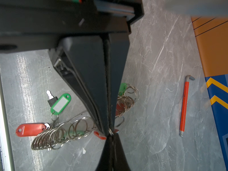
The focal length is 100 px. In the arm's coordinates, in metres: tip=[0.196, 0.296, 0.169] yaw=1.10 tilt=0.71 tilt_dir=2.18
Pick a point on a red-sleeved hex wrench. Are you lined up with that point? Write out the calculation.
Red-sleeved hex wrench: at (184, 106)
Where the gripper would land if it went straight down: (87, 113)
Gap right in the image ≈ 0.356 m
Gap up in the image ≈ 0.002 m
Image right, in the arm's axes = (cos(yaw), sin(yaw)) = (cos(1.10), sin(1.10)) = (0.454, 0.891)
Image up, in the arm's axes = (-sin(yaw), cos(yaw)) = (-0.891, 0.454)
Move = gap right × image right + gap up × image up = 0.356 × (0.454, 0.891) + 0.002 × (-0.891, 0.454) = (0.160, 0.318) m
Goal = tip + move = (0.196, 0.296) + (0.160, 0.318) = (0.356, 0.614) m
Length of the move = √(0.160² + 0.318²) = 0.356 m
Lined up (within 0.02 m)? 0.356 ≥ 0.02, so no
